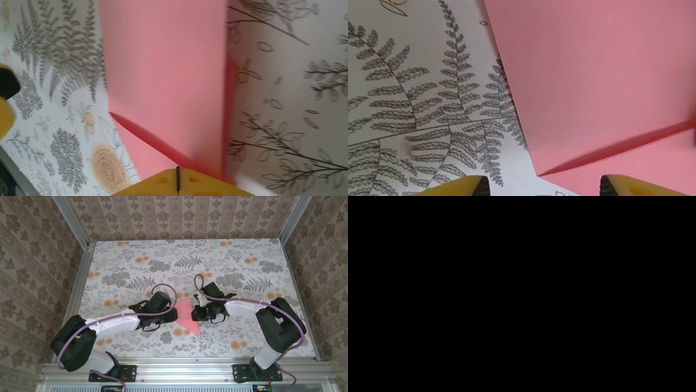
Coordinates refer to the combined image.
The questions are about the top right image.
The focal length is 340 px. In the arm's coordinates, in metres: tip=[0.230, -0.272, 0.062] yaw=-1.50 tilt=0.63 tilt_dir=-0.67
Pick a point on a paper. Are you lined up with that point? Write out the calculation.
Paper: at (596, 23)
Where the gripper would land if lowered vertically: (491, 150)
Offset right in the image ≈ 0.042 m
Offset up in the image ≈ 0.052 m
Image right, in the arm's axes = (cos(yaw), sin(yaw)) = (cos(-1.50), sin(-1.50)) = (0.071, -0.997)
Image up, in the arm's axes = (-sin(yaw), cos(yaw)) = (0.997, 0.071)
Move = offset right · image right + offset up · image up = 0.042 · (0.071, -0.997) + 0.052 · (0.997, 0.071) = (0.055, -0.038) m
Target = tip + move = (0.230, -0.272) + (0.055, -0.038) = (0.285, -0.310) m
Distance to move = √(0.055² + (-0.038)²) = 0.067 m
Lined up (within 0.02 m)? 0.067 ≥ 0.02, so no
